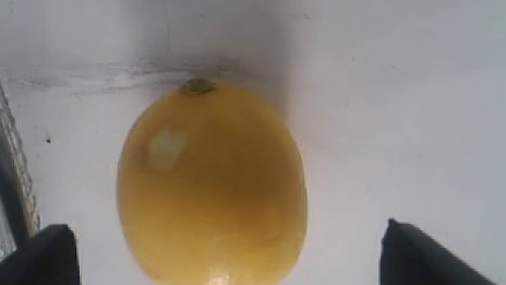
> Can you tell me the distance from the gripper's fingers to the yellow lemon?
19 millimeters
